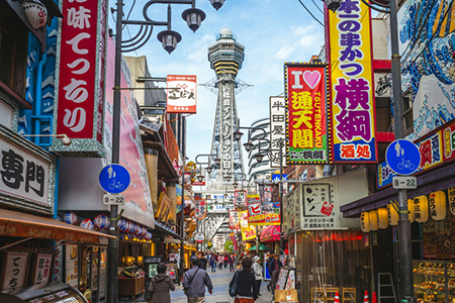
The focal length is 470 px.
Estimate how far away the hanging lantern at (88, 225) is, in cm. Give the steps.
Edge pixels: (79, 225), (94, 225)
Actual size ≈ 36.9 cm
Size in the image = 94 - 79 = 15 px
Depth = focal length × actual size / size in the image = 470 × 36.9 / 15 = 1156.2 cm
